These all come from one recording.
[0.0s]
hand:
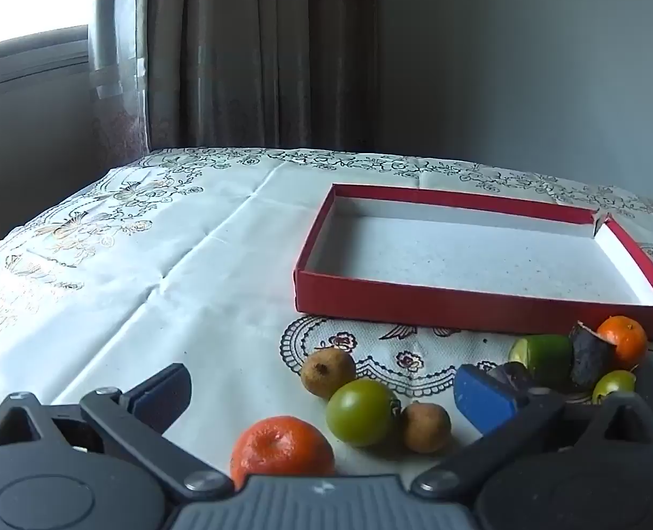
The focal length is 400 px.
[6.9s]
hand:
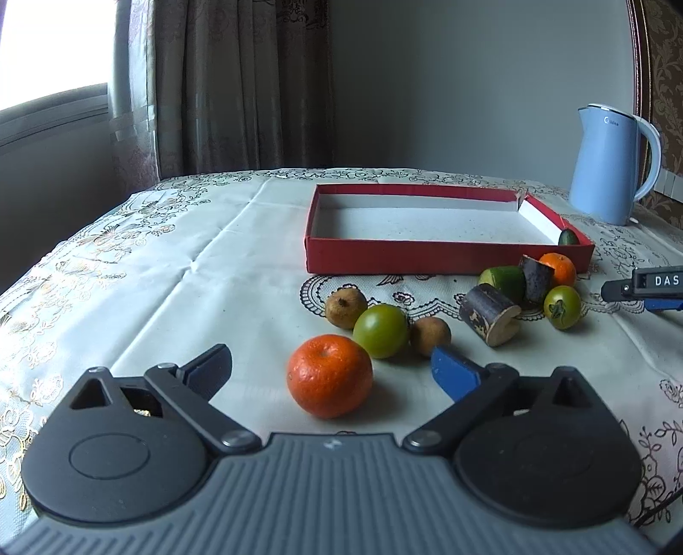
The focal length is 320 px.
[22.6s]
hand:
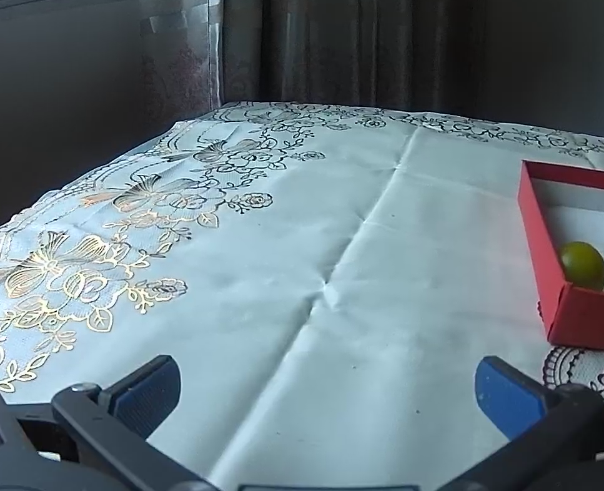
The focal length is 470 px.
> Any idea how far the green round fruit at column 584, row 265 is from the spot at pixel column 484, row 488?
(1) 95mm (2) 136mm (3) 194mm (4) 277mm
3
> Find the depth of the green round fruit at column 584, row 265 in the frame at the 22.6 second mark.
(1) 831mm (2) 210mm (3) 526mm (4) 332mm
2
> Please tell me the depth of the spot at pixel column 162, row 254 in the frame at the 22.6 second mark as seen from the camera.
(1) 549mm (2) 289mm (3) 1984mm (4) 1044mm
2
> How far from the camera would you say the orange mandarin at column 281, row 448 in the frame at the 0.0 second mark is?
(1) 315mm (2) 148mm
2
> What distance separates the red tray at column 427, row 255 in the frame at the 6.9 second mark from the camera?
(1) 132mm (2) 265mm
2
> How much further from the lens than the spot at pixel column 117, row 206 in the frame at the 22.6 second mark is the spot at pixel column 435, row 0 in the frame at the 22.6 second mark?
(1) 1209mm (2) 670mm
2
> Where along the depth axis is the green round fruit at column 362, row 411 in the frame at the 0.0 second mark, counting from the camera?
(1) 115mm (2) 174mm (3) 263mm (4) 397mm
2
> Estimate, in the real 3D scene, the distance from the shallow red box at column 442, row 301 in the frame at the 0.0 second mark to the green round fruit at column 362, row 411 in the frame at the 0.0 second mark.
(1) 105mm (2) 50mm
1
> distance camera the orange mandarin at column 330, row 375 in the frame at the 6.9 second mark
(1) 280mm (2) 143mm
2
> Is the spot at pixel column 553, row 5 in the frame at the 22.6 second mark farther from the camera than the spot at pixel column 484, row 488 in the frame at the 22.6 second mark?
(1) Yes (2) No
1
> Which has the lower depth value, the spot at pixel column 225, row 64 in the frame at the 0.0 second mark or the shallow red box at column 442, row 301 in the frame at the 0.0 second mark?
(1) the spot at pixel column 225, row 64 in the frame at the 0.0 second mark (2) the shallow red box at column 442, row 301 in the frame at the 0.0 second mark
2
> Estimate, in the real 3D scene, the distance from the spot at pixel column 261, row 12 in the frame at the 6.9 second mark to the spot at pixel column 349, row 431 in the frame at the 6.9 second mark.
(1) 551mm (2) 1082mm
2
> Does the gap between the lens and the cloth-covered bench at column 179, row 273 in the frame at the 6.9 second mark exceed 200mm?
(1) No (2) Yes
2
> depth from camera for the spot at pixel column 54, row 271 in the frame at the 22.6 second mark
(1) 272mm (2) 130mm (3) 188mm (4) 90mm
1
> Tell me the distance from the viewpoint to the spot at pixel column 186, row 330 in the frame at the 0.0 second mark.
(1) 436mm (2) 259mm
2
